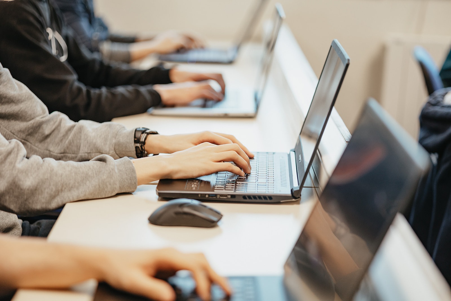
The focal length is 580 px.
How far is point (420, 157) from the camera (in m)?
0.664
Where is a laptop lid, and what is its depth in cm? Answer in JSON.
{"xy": [319, 112], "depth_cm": 95.4}
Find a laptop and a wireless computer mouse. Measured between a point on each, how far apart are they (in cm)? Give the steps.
Laptop: pixel (272, 165), depth: about 104.5 cm
Wireless computer mouse: pixel (186, 214), depth: about 89.0 cm
Offset across the image: about 16.2 cm
Depth offset = 104.5 - 89.0 = 15.5 cm
Total distance = sqrt(offset across the image^2 + depth offset^2) = sqrt(16.2^2 + 15.5^2) = 22.4 cm
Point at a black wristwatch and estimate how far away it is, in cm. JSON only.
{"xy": [142, 140], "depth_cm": 109.0}
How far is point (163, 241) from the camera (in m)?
0.867
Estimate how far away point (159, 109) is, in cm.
135.3
